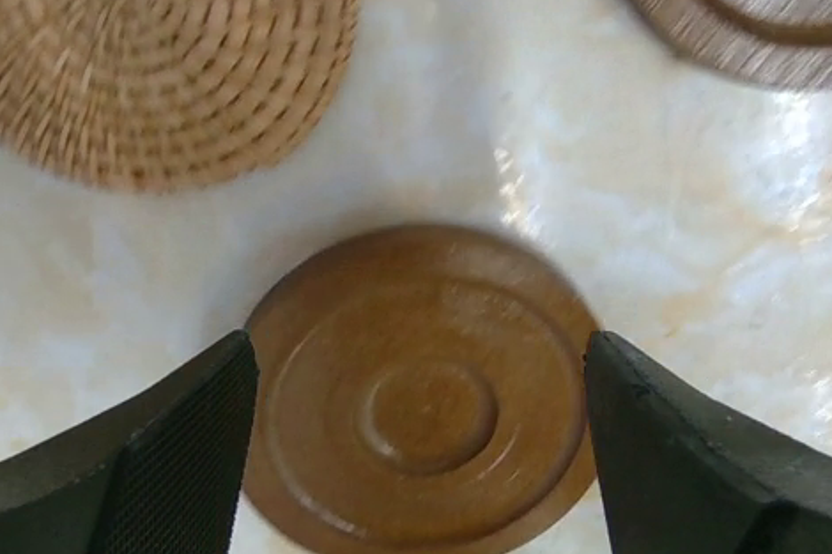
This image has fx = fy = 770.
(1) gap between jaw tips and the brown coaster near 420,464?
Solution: 8.1 cm.
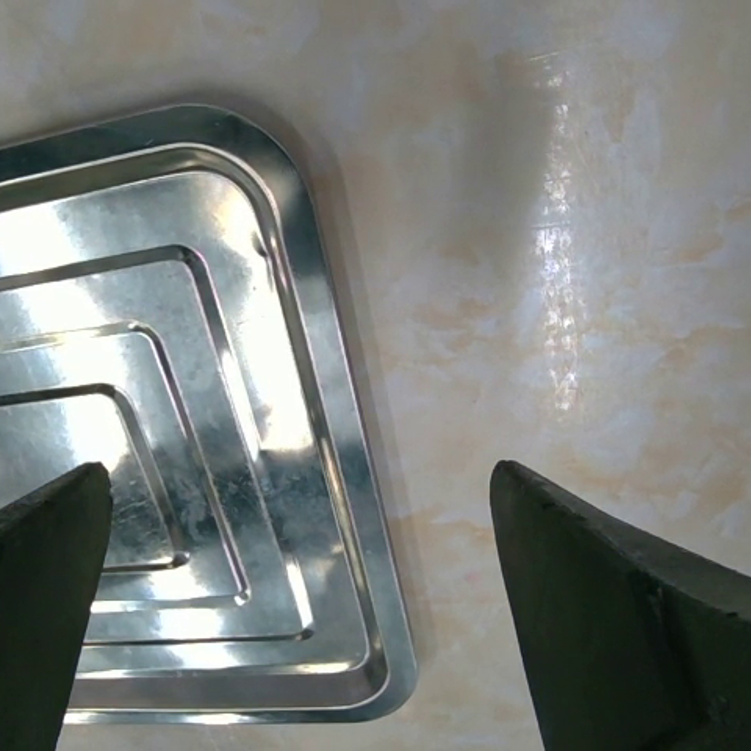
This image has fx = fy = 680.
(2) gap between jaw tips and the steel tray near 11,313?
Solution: 14.5 cm.
